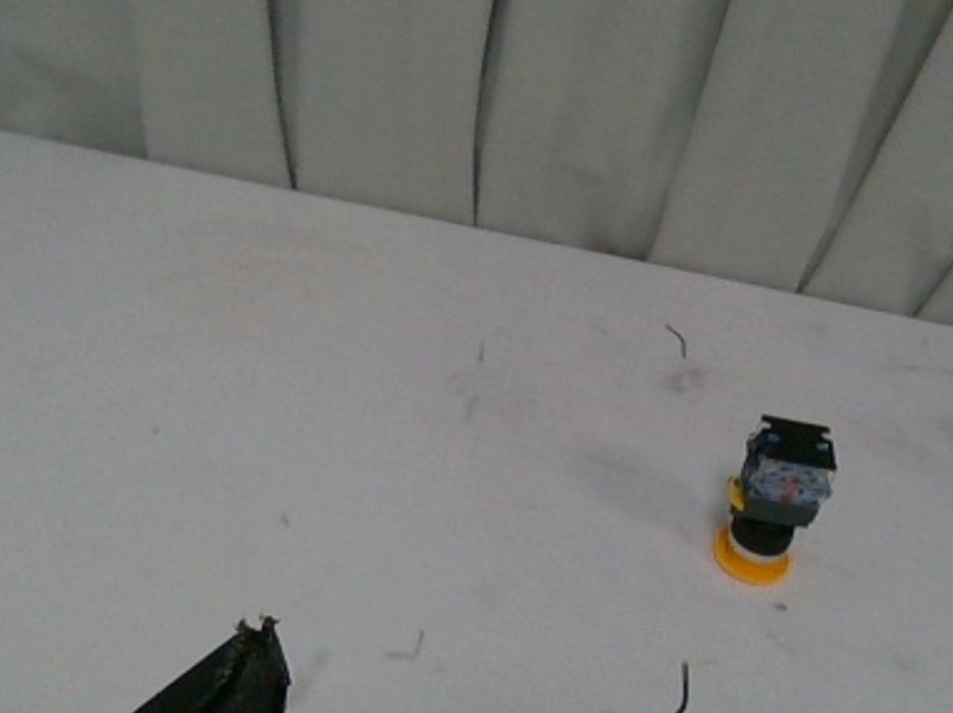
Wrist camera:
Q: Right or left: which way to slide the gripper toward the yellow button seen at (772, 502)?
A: right
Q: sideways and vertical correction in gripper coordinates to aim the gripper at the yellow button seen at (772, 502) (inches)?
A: right by 2.9; down by 7.0
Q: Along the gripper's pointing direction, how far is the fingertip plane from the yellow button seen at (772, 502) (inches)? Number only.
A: 11.3
